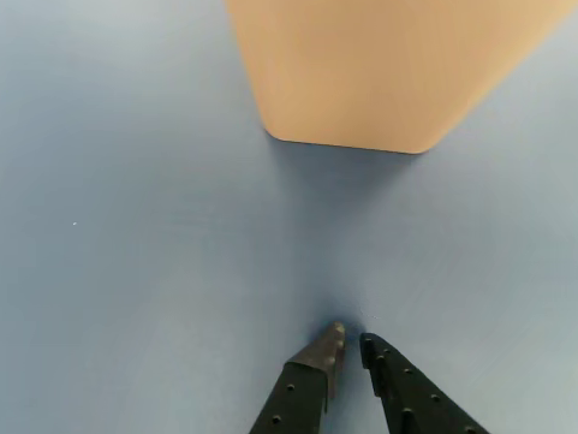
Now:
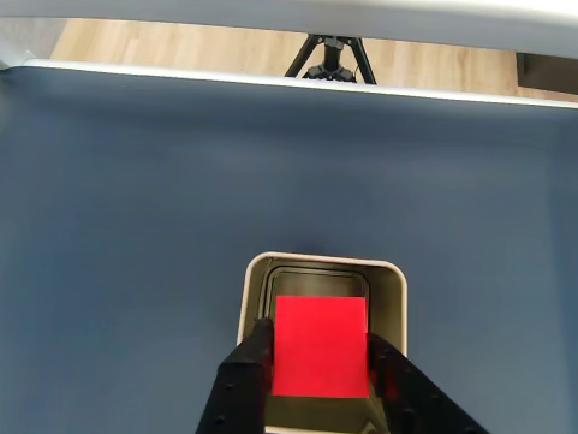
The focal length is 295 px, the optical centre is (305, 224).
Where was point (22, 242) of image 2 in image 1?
out of view
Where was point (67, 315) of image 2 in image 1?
out of view
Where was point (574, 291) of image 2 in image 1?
out of view
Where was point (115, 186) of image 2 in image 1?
out of view
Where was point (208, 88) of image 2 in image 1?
out of view
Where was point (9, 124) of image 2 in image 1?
out of view
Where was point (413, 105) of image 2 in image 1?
out of view
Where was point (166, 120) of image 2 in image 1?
out of view
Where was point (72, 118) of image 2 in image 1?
out of view
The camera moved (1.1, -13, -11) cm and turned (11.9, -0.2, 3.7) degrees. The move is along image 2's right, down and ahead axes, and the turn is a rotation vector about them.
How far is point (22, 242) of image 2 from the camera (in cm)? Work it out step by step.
Match in image 1: out of view, so can't triangulate
Depth ≈ 22.3 cm
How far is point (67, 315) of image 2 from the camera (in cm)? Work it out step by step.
Match in image 1: out of view, so can't triangulate
Depth ≈ 21.7 cm
